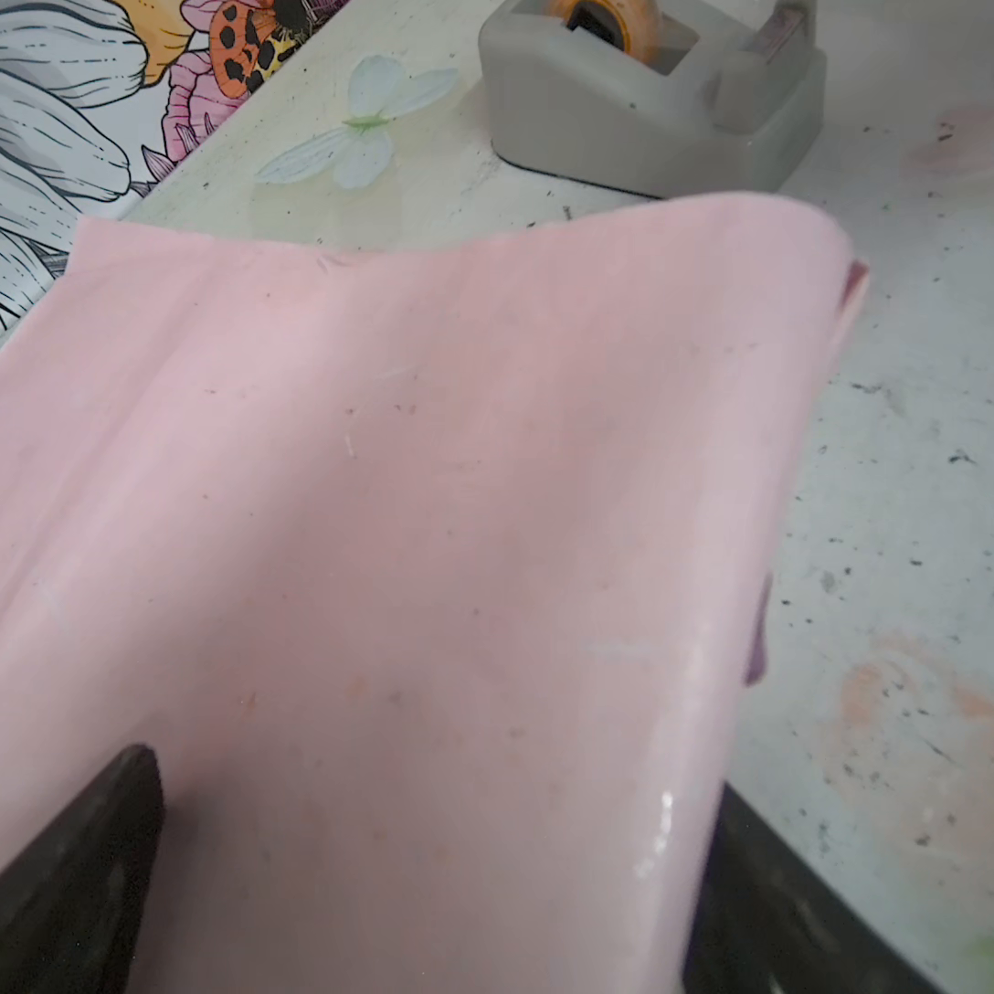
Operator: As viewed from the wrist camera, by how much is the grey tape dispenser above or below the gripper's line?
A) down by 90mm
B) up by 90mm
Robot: B
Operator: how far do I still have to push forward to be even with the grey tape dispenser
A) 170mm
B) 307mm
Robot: A
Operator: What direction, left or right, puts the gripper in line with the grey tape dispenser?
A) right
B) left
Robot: A
